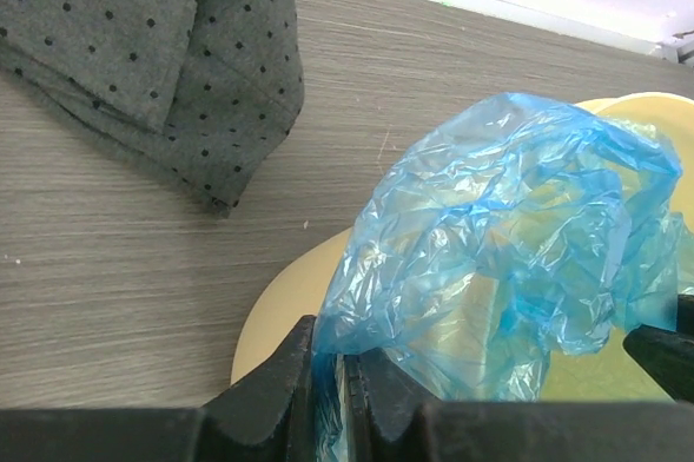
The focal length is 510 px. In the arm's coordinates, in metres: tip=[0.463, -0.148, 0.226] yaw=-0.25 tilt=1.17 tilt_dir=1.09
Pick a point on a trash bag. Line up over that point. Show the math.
Trash bag: at (451, 269)
Going straight down, the gripper lands at: (330, 328)
Error right in the picture ~ 0.019 m
Error up in the picture ~ 0.014 m
Picture right, in the arm's axes = (cos(yaw), sin(yaw)) = (cos(-0.25), sin(-0.25)) = (0.969, -0.247)
Picture up, in the arm's axes = (-sin(yaw), cos(yaw)) = (0.247, 0.969)
Move = error right * picture right + error up * picture up = 0.019 * (0.969, -0.247) + 0.014 * (0.247, 0.969) = (0.022, 0.009) m
Target = tip + move = (0.463, -0.148) + (0.022, 0.009) = (0.485, -0.139) m
Length of the move = sqrt(0.022**2 + 0.009**2) = 0.024 m
Lined up before the move (within 0.02 m)? 0.024 >= 0.02, so no
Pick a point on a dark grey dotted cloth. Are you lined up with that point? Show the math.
Dark grey dotted cloth: at (160, 63)
Going straight down, the gripper lands at: (330, 328)
Error right in the picture ~ -0.037 m
Error up in the picture ~ 0.159 m
Picture right, in the arm's axes = (cos(yaw), sin(yaw)) = (cos(-0.25), sin(-0.25)) = (0.969, -0.247)
Picture up, in the arm's axes = (-sin(yaw), cos(yaw)) = (0.247, 0.969)
Move = error right * picture right + error up * picture up = -0.037 * (0.969, -0.247) + 0.159 * (0.247, 0.969) = (0.003, 0.163) m
Target = tip + move = (0.463, -0.148) + (0.003, 0.163) = (0.466, 0.015) m
Length of the move = sqrt(0.003**2 + 0.163**2) = 0.163 m
Lined up (within 0.02 m)? 0.163 >= 0.02, so no
